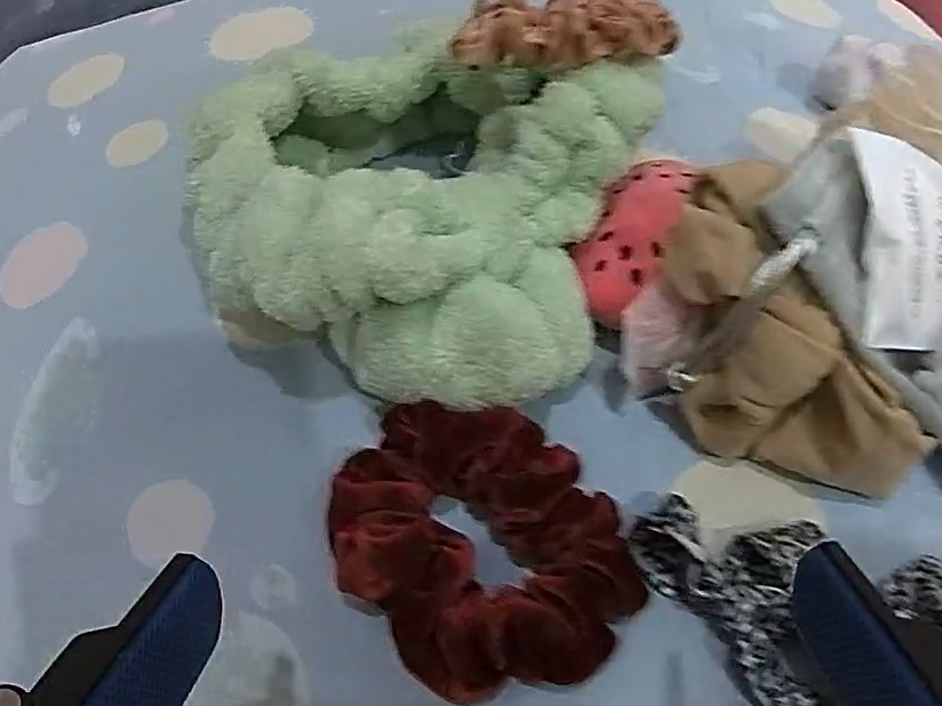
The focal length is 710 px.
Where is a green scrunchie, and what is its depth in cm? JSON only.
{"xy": [445, 288], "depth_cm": 18.4}
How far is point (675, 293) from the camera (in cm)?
19.8
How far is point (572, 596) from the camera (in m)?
0.162
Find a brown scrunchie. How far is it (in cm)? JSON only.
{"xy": [585, 24], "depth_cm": 19.1}
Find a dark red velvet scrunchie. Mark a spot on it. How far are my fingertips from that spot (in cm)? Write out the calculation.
Where the fingertips would meet: pixel (500, 530), depth ≈ 13.1 cm
Dark red velvet scrunchie: pixel (464, 639), depth ≈ 15.9 cm
Ahead = object depth - fingertip depth = 15.9 - 13.1 = 2.8 cm
Right of the fingertips ≈ -0.9 cm
Down from the fingertips ≈ 3.5 cm
Total distance = √(ahead² + right² + down²) = √(2.8² + (-0.9)² + 3.5²) = 4.6 cm
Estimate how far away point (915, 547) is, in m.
0.190
